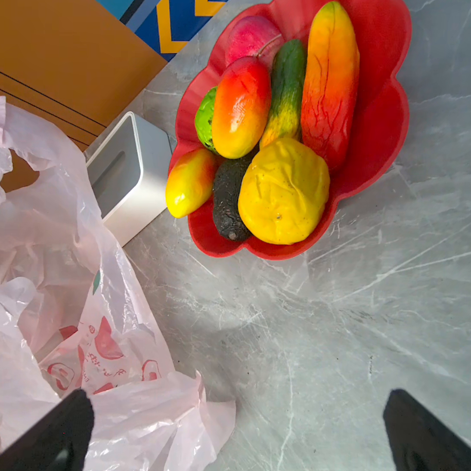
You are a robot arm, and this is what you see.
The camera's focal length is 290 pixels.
Operator: If the robot picked up the dark avocado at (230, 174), would it need to carry it left or right to reach the red scalloped dish at (376, 9)?
[A] left [B] right
Robot: [B] right
Operator: Which direction in the image, down or up, should the red scalloped dish at (376, 9) be moved toward the dark avocado?
[A] up [B] down
Robot: [B] down
